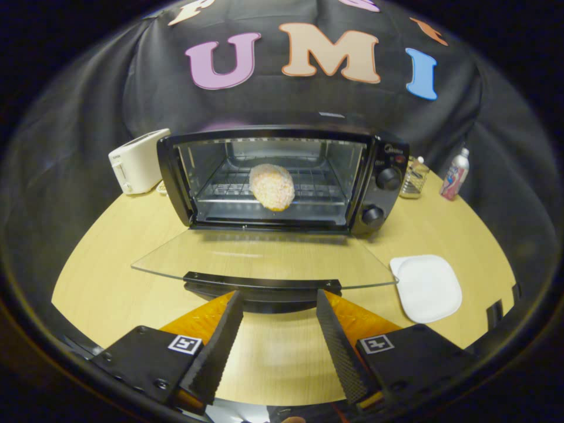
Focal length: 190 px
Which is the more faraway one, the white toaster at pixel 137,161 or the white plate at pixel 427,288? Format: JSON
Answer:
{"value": "white toaster"}
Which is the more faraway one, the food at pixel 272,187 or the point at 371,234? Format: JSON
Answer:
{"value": "point at 371,234"}
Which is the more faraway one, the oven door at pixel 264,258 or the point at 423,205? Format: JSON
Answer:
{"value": "point at 423,205"}
